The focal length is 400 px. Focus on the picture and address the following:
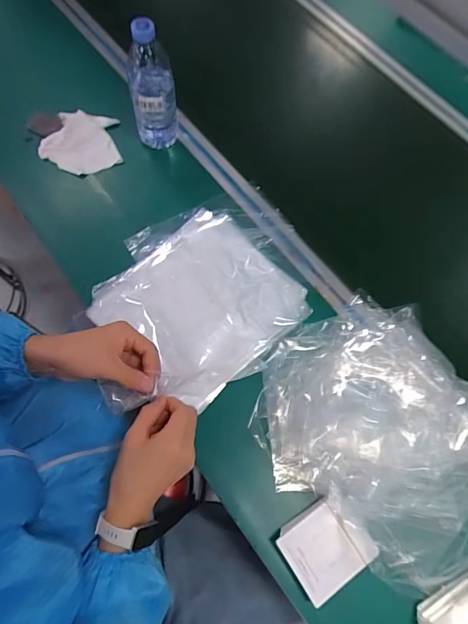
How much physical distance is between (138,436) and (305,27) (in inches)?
38.01

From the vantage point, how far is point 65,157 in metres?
0.695

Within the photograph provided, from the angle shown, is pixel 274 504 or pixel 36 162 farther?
pixel 36 162

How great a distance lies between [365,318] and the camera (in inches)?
23.14

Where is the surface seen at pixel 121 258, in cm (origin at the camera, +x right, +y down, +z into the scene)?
(-17.6, -8.3, 63.4)

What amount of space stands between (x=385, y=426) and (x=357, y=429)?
40 millimetres

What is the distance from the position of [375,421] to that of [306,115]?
880 millimetres

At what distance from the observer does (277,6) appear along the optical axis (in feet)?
3.161

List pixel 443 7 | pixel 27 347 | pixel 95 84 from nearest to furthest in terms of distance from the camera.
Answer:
pixel 443 7
pixel 27 347
pixel 95 84

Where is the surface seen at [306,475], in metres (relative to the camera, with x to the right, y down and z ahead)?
(0.094, 0.211, 0.522)

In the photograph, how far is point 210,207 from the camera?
673 mm

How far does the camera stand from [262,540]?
502 millimetres

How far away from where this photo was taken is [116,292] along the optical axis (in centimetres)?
61.0

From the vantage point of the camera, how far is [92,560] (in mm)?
408

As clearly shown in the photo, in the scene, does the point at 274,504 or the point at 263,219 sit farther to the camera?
the point at 263,219

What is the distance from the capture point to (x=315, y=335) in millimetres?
598

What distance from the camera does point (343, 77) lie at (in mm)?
920

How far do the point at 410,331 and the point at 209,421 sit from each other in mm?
308

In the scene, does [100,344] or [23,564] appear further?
[100,344]

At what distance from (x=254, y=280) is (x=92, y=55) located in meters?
0.593

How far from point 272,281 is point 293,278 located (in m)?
0.034

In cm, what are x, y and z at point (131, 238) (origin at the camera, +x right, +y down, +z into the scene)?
(-16.3, -11.6, 63.8)

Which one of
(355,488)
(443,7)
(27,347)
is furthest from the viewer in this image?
(355,488)
